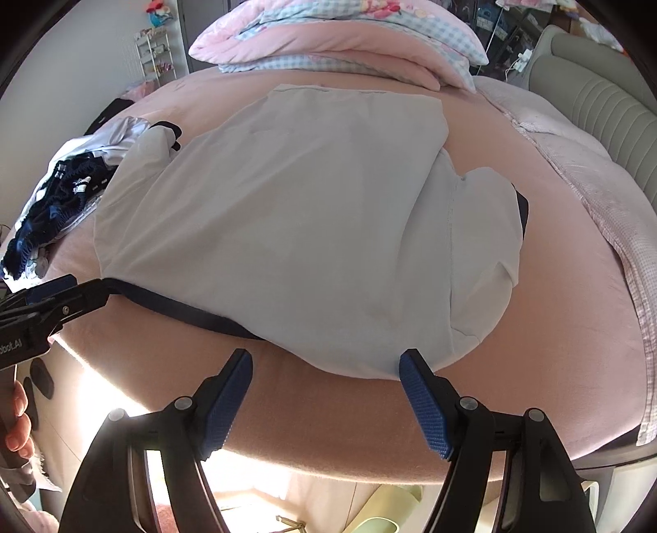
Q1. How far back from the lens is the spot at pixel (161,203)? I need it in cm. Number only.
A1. 19.4

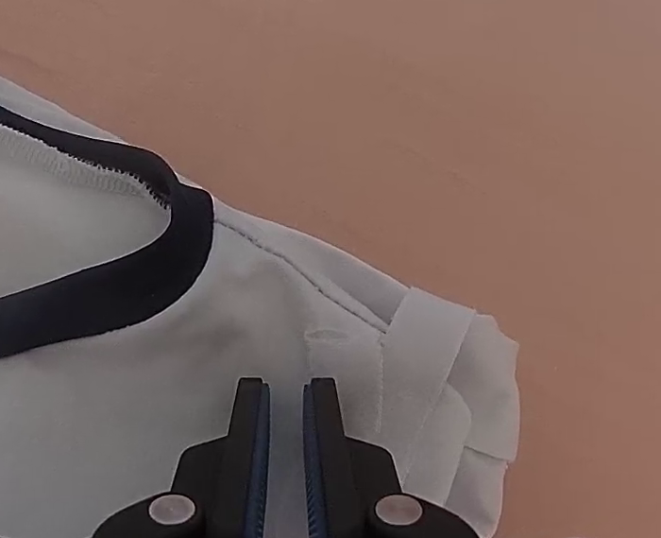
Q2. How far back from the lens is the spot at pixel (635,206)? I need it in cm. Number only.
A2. 21.5

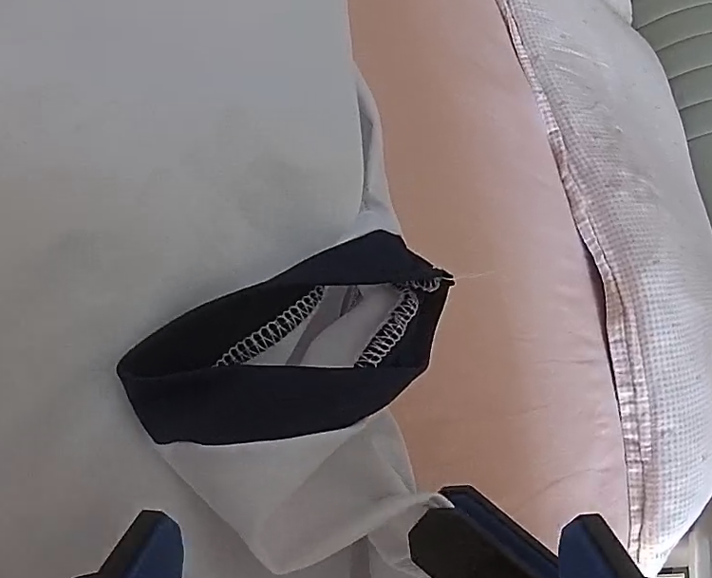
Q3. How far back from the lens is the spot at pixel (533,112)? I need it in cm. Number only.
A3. 50.0

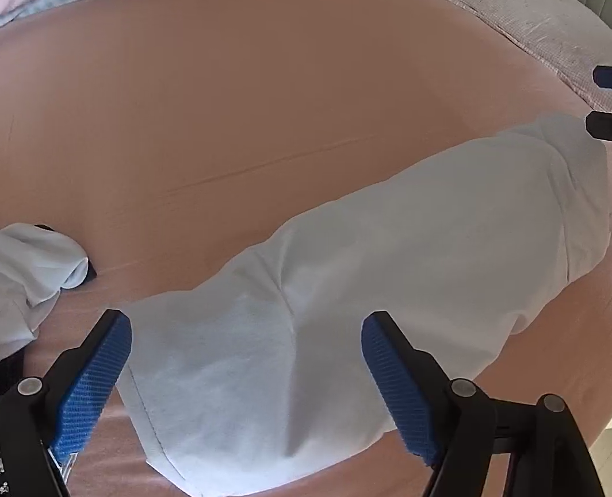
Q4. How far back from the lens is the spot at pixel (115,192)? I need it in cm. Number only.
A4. 25.6

